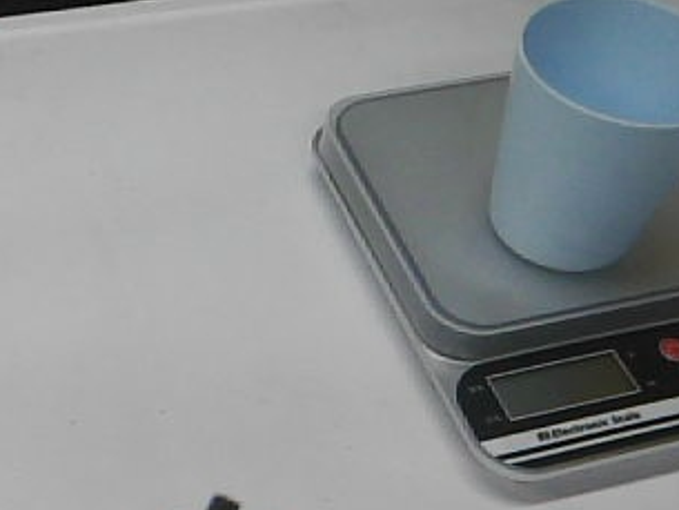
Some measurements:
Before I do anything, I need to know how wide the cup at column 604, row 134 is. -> 7.0 centimeters
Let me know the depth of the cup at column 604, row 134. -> 36.6 centimeters
